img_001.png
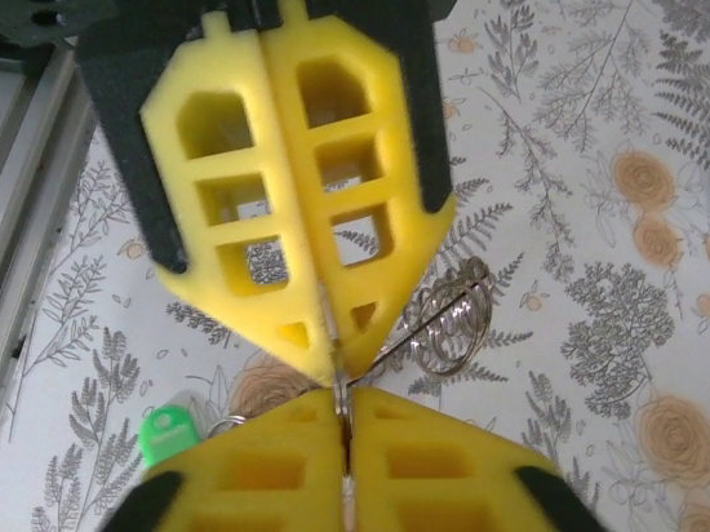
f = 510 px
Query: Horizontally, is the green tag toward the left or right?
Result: Left.
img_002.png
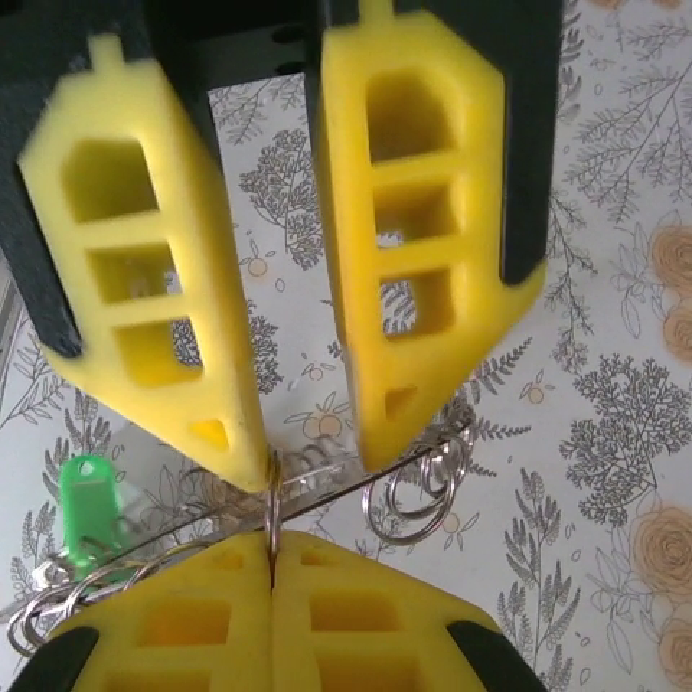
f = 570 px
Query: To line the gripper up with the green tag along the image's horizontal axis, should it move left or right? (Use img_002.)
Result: Left.
